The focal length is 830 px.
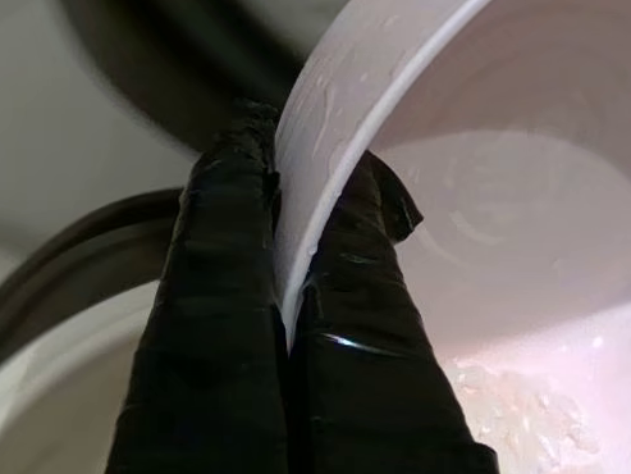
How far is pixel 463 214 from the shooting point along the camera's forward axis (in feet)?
0.582

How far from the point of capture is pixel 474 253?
0.594ft

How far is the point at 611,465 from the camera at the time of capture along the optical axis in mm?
183

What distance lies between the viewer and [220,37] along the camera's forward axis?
0.302m

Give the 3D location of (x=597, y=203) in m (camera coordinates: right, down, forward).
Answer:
(0.056, -0.007, 0.181)

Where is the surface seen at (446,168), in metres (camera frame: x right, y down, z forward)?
(0.025, -0.014, 0.173)

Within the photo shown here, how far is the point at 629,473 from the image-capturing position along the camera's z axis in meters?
0.181

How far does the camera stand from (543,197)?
7.06 inches

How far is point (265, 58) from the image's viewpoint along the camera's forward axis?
0.305 m

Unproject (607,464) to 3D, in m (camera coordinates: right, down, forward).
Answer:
(0.058, 0.046, 0.183)

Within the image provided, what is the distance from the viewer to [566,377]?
7.47 inches

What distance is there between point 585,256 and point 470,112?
4.2cm

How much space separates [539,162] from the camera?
176mm
